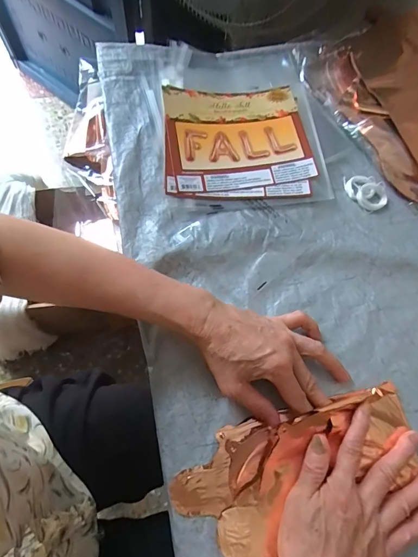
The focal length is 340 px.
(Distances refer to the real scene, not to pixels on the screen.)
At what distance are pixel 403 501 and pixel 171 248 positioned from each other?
0.34 meters

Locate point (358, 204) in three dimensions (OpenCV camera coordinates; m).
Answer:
(0.201, -0.100, 0.453)

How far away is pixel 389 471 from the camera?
32.2 cm

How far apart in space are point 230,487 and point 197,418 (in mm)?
69

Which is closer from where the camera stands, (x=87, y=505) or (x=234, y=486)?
(x=234, y=486)

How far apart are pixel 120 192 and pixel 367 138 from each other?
13.83 inches

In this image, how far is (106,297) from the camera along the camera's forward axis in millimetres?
312

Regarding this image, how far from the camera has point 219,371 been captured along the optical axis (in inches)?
12.78

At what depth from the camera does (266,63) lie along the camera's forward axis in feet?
1.77

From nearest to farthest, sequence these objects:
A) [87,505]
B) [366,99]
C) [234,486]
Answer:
1. [234,486]
2. [87,505]
3. [366,99]

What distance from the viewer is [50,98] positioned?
153.6cm

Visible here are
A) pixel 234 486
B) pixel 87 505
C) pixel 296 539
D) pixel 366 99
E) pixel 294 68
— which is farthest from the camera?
pixel 294 68

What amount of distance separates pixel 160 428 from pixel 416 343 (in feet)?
0.99

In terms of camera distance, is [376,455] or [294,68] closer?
[376,455]

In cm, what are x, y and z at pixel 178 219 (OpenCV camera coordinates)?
(-3.8, -7.4, 42.1)

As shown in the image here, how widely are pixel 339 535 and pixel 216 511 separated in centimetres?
11.0

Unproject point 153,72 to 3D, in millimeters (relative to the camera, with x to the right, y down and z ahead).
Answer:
(-80, -300, 490)

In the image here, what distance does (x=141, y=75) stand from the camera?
0.48 meters

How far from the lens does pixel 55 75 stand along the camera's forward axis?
1.49m

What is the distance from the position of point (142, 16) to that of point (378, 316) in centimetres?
98.7

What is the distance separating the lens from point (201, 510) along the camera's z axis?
32.1cm

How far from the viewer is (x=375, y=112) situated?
476 mm

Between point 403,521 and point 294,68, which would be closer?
point 403,521
